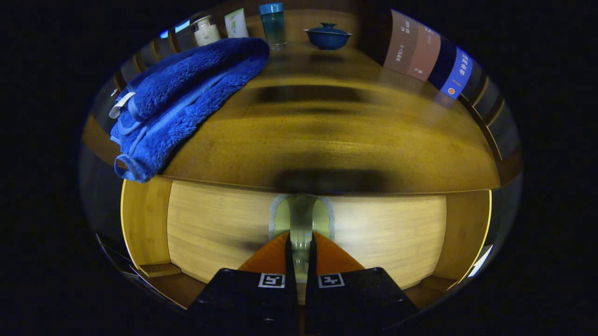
Depth of the point at [363, 171] from the viewer (centimeters)? Digits only. 7.4
What's the depth of the wooden countertop at pixel [326, 140] in this frame (centimeters)? Digits only. 8.1
Tell me how far into the scene the point at [359, 256] sits, measured from the camera. Use centimeters. Digits only. 16.3
So how far away from us is the point at [208, 162] in this picture (centimeters)? Digits only. 8.1
